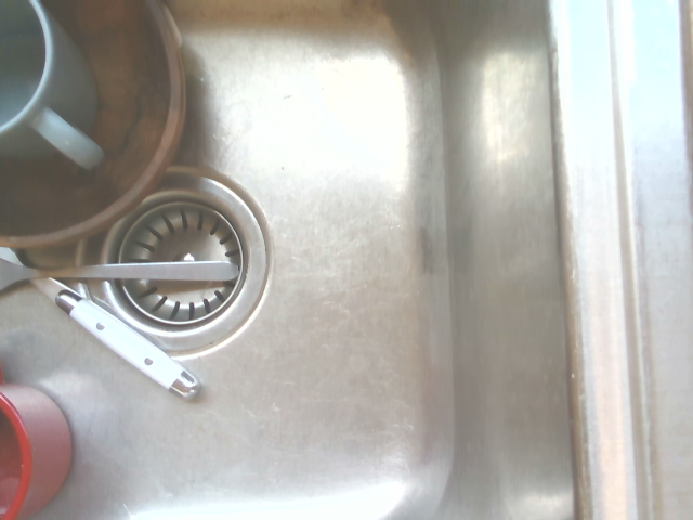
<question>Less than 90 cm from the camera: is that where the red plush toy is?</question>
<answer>not visible</answer>
<question>Depth estimate for the basin floor near (357, 325), please. Report lengths in centimeters. Number only.</question>
<answer>40.1</answer>
<question>How far is the drain from me, looking through this camera, in centimeters? Number only.</question>
<answer>40.5</answer>
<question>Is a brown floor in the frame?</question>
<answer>no</answer>
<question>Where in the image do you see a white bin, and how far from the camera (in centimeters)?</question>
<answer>no white bin in view</answer>
